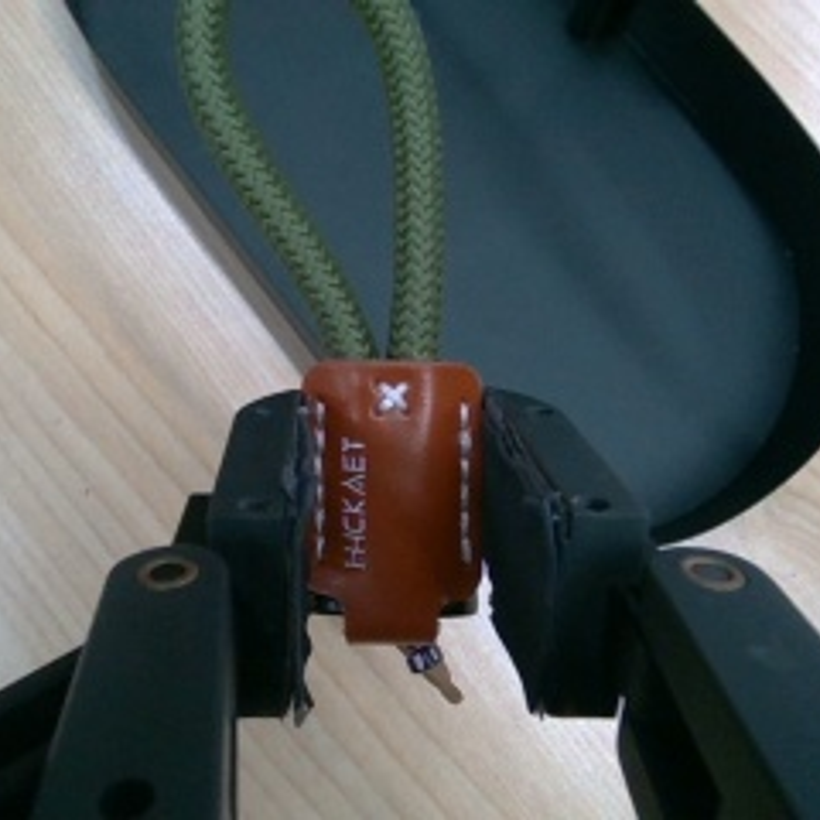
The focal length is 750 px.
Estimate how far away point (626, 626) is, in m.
0.073
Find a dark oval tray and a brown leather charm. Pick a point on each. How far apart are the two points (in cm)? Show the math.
Dark oval tray: at (661, 278), depth ≈ 24.0 cm
Brown leather charm: at (394, 534), depth ≈ 9.3 cm
Gap across the image ≈ 11.5 cm
Depth gap = 24.0 - 9.3 = 14.7 cm
Distance = √(gap across the image² + depth gap²) = √(11.5² + 14.7²) = 18.7 cm
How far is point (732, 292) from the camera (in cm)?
23.9
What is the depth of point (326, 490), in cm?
9.4
